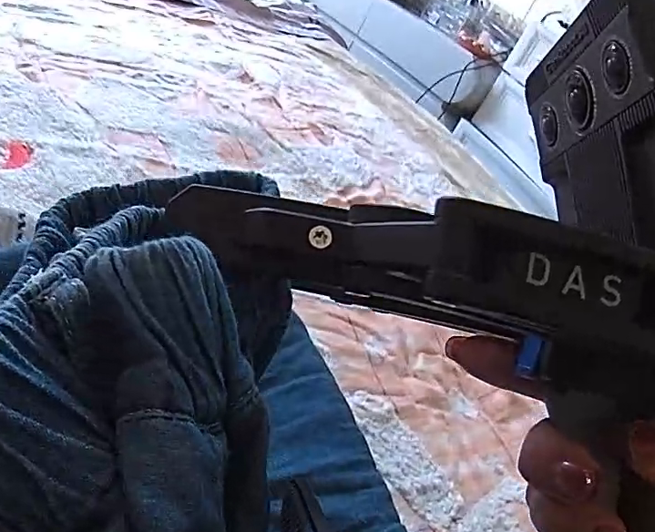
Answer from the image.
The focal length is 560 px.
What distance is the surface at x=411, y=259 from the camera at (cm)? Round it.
approximately 11 centimetres
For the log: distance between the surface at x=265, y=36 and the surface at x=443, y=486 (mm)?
approximately 754 millimetres
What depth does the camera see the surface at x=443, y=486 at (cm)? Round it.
approximately 26 centimetres
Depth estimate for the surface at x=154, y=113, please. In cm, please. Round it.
approximately 43 centimetres
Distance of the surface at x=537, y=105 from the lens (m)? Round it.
approximately 0.19 metres
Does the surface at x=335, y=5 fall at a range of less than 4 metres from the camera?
yep
